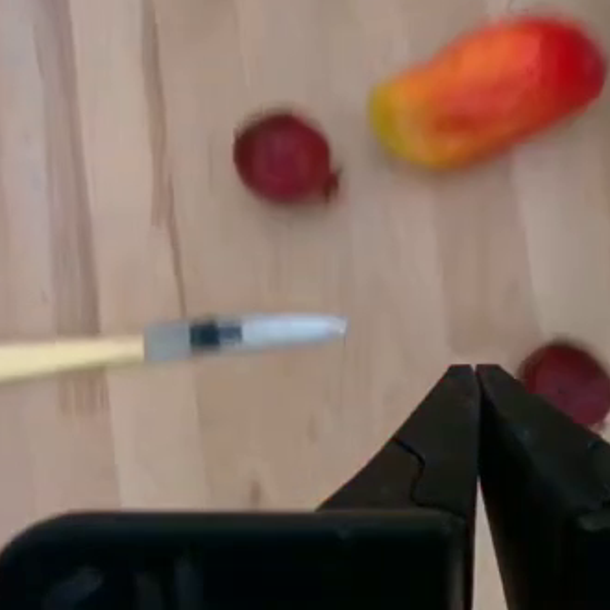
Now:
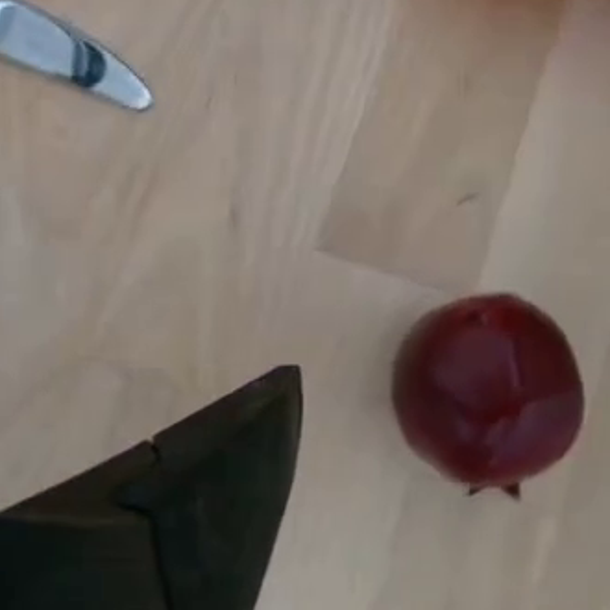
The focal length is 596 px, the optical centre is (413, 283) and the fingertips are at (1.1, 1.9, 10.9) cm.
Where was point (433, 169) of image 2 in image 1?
[489, 285]
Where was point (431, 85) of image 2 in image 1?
[469, 246]
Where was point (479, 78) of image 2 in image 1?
[488, 229]
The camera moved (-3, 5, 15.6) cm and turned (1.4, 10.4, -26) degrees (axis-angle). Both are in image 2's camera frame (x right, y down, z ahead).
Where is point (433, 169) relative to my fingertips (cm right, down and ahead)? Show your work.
Match in image 1: (489, 285)
Lens distortion: small
Corrected for the turn = (489, 285) rotated by (-1.4, -10.4, 26) degrees = (372, 308)
Parallax in y = 308 - 169 = 139 px
Pixels from centre = 308 - 283 = 25 px
Depth = (focal length * move down - pixels from centre * move ahead) / parallax = (596 * 5 - 25 * 15.6) / 139 = (2980 - 390) / 139 = 2590 / 139 = 18.6 cm
Right of the camera = (x - centre x) * depth / focal length = (433 - 413) * 18.6 / 596 = 0.6 cm
Down from the camera = (y - centre y) * depth / focal length = (169 - 283) * 18.6 / 596 = -3.6 cm
Offset = (right, down, depth) - fingertips = (0.6, -3.6, 18.6) - (1.1, 1.9, 10.9) = (-0.5, -5.5, 7.7) cm
Between the fingers? no
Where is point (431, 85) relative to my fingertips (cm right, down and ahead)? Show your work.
Match in image 1: (469, 246)
Lens distortion: small
Corrected for the turn = (469, 246) rotated by (-1.4, -10.4, 26) degrees = (371, 264)
Parallax in y = 264 - 85 = 179 px
Pixels from centre = 264 - 283 = -19 px
Depth = (focal length * move down - pixels from centre * move ahead) / parallax = (596 * 5 - (-19) * 15.6) / 179 = (2980 - (-296.4)) / 179 = 3276.4 / 179 = 18.3 cm
Right of the camera = (x - centre x) * depth / focal length = (431 - 413) * 18.3 / 596 = 0.6 cm
Down from the camera = (y - centre y) * depth / focal length = (85 - 283) * 18.3 / 596 = -6.1 cm
Offset = (right, down, depth) - fingertips = (0.6, -6.1, 18.3) - (1.1, 1.9, 10.9) = (-0.5, -8.0, 7.4) cm
Between the fingers? no
